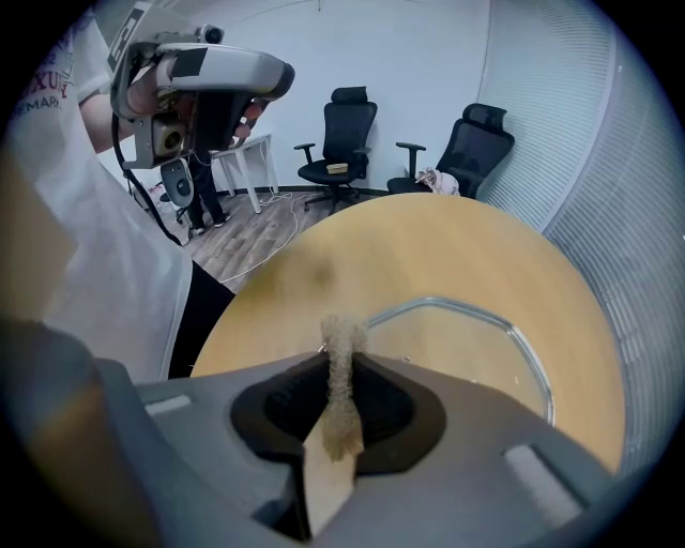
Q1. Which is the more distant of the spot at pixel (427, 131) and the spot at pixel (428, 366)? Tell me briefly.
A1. The spot at pixel (427, 131).

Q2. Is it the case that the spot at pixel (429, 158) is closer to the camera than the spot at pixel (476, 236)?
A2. No

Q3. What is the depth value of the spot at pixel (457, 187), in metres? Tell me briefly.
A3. Maybe 0.896 m.

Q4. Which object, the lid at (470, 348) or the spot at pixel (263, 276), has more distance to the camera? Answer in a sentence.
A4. It's the spot at pixel (263, 276).

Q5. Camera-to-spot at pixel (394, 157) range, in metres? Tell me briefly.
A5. Estimated at 1.458 m.

